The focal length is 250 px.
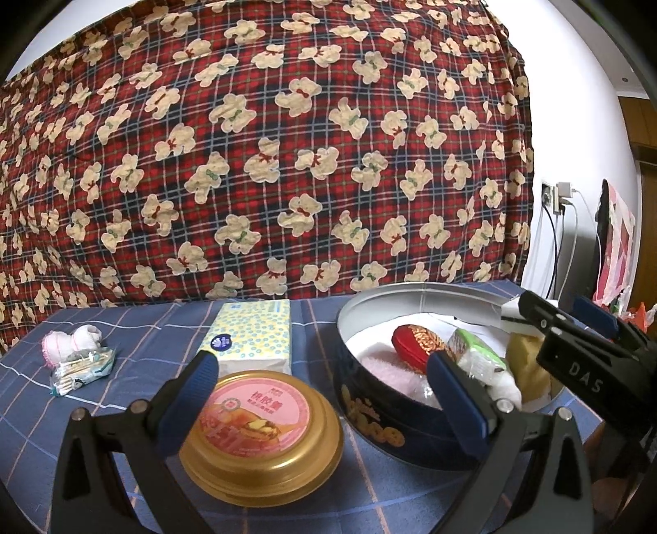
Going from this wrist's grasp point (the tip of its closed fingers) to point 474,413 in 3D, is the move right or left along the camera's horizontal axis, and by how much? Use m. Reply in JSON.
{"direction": "right", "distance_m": 0.051}

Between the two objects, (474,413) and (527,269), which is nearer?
(474,413)

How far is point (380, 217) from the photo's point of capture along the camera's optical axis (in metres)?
0.451

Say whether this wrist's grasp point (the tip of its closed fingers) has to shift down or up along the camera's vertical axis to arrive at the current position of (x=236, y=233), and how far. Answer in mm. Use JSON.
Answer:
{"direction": "up", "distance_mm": 114}

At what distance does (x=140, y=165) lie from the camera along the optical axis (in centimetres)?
30.6

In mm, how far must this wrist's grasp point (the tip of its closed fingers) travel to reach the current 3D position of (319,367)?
155

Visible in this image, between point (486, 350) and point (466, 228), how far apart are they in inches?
15.57

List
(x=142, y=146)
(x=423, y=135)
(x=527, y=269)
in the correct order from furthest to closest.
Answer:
(x=527, y=269) > (x=423, y=135) > (x=142, y=146)

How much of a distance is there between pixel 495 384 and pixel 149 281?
0.531m

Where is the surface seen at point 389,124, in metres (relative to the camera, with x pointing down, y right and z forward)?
(-0.285, 0.125, 0.381)

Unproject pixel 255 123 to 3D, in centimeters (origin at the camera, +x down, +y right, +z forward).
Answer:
(-24.9, -10.4, 33.0)

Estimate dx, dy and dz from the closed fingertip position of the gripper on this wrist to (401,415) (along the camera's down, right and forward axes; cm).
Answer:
(5.3, 5.3, 1.2)

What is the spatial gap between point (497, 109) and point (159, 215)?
79.2 cm

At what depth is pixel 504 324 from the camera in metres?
0.207

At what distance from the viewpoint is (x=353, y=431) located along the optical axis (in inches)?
7.22

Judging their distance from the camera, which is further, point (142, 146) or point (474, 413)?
point (142, 146)

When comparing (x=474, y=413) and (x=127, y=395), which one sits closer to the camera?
(x=474, y=413)

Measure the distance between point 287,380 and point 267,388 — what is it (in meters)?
0.016

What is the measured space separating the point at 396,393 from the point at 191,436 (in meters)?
0.132

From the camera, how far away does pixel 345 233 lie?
0.449 meters

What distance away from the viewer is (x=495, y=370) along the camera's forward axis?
176mm

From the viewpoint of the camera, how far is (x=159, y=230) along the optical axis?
0.358m

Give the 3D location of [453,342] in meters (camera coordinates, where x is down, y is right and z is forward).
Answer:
(0.064, 0.137, 0.228)

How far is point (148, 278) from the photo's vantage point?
1.263ft

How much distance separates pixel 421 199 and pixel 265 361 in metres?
0.417

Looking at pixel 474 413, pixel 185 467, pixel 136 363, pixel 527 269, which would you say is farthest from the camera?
pixel 527 269

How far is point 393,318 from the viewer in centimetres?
35.9
